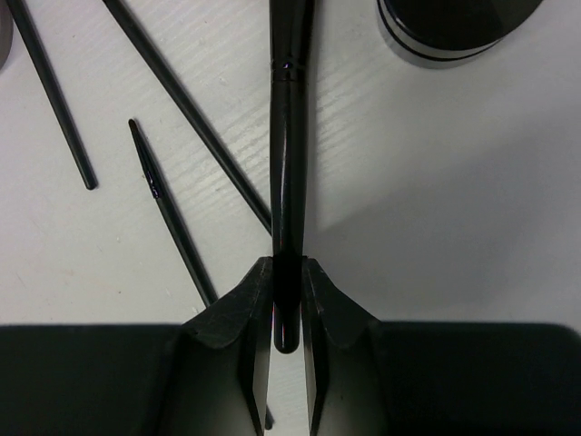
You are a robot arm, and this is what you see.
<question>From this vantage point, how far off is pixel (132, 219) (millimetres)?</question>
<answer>Looks like 168mm.</answer>
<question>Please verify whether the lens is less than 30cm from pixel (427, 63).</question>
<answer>Yes.</answer>
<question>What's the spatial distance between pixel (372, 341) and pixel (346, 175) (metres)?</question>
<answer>Close to 0.111m.</answer>
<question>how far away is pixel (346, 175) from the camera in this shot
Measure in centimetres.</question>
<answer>14.2cm or so.</answer>
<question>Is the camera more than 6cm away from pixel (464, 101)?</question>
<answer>Yes.</answer>
